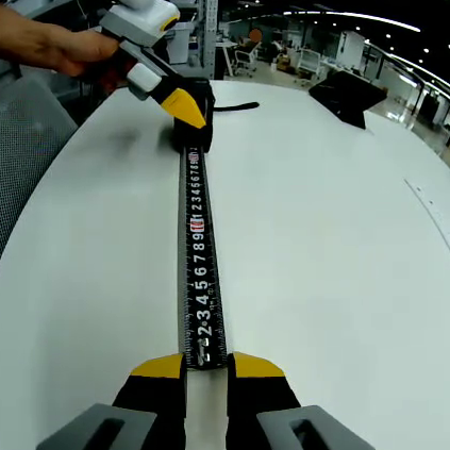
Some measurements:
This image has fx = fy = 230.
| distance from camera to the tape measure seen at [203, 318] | 12.4cm. |
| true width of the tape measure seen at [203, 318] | 2.4cm. |
